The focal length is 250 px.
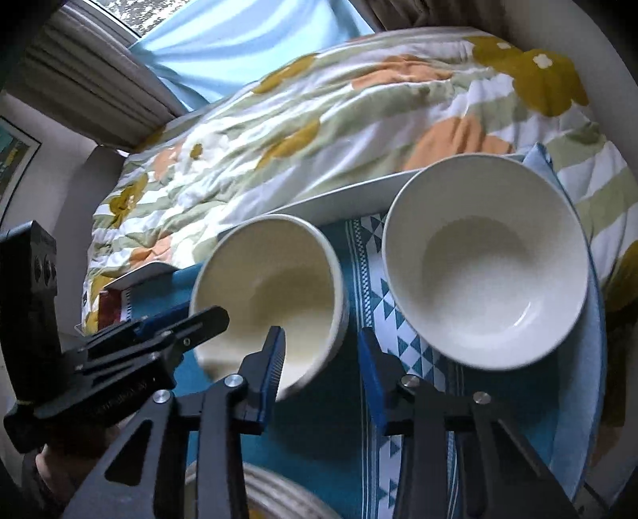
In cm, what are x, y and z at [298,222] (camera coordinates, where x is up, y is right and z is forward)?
(3.0, -1.2, 14.4)

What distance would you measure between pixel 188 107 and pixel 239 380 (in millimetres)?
1605

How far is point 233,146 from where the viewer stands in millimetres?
669

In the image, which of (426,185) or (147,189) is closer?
(426,185)

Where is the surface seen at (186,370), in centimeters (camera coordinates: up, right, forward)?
(-11.2, -15.3, 23.6)

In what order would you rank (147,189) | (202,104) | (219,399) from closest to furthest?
(219,399)
(147,189)
(202,104)

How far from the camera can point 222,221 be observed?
1.713ft

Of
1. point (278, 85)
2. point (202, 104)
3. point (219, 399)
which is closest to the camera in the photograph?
point (219, 399)

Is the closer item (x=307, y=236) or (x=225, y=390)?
(x=225, y=390)

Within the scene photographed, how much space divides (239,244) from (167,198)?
0.846 m

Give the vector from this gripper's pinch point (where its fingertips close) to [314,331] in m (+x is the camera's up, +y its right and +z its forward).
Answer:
(-0.006, -0.005, 0.043)

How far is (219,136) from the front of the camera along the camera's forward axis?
2.322 feet

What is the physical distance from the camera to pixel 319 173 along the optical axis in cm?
45.3

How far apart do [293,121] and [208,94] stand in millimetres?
936

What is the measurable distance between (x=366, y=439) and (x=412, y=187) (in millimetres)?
168

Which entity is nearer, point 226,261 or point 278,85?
point 226,261

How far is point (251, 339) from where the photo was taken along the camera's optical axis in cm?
18.2

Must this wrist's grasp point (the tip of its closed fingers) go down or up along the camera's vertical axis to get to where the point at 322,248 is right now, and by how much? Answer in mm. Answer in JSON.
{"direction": "up", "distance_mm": 50}

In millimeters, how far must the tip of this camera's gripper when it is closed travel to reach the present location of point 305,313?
52

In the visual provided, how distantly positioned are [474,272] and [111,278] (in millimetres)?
1081

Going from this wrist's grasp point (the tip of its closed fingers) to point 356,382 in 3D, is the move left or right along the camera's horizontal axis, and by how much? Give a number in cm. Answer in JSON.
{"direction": "right", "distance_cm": 2.5}

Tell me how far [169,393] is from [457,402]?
0.323 ft

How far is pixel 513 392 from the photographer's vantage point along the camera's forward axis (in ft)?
0.357

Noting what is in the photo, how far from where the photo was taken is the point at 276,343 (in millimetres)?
105

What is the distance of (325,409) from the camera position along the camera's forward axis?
0.162 metres

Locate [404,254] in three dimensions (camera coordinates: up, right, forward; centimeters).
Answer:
(1.0, 4.7, 13.1)

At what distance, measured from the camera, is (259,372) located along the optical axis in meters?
0.084
